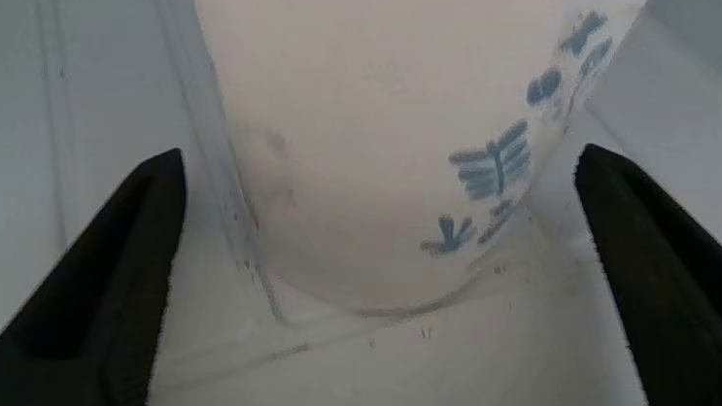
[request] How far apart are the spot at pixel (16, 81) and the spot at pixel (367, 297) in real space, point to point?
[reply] ~9.9 centimeters
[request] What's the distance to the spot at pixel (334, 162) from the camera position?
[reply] ~8.5 centimeters
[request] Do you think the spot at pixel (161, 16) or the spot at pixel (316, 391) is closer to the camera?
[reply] The spot at pixel (316, 391)
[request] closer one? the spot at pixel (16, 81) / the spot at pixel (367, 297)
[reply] The spot at pixel (367, 297)
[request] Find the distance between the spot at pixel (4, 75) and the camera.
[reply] ~14.6 centimeters
